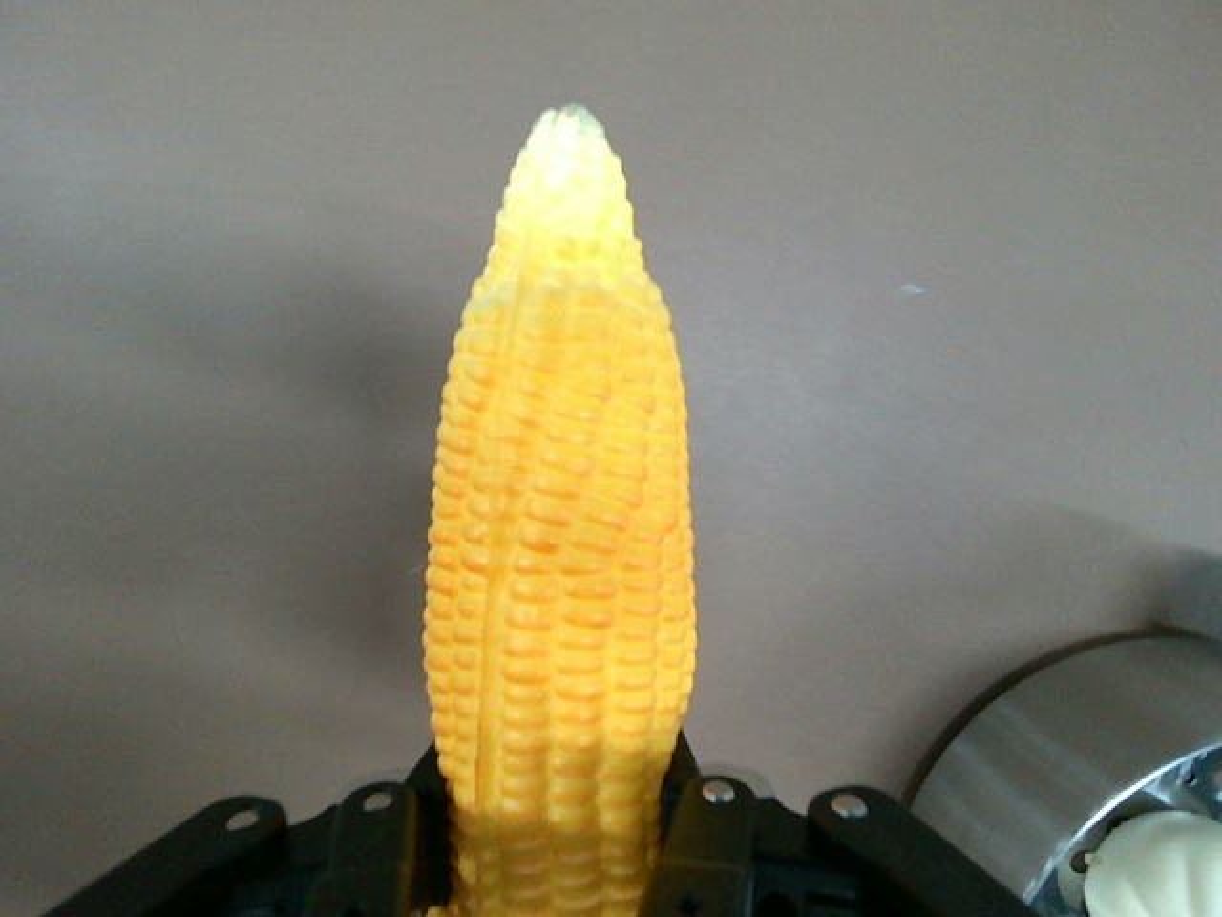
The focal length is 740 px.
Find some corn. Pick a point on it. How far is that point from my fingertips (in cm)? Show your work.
Where the fingertips would meet: pixel (566, 730), depth ≈ 16.4 cm
Corn: pixel (562, 600), depth ≈ 10.2 cm
Forward = object depth − fingertip depth = 10.2 − 16.4 = -6.2 cm
Right of the fingertips ≈ 0.3 cm
Down from the fingertips ≈ -4.1 cm
Total distance = √(forward² + right² + down²) = √((-6.2)² + 0.3² + (-4.1)²) = 7.4 cm
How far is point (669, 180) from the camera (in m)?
0.291
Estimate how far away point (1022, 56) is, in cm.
29.2
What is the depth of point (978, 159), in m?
0.296
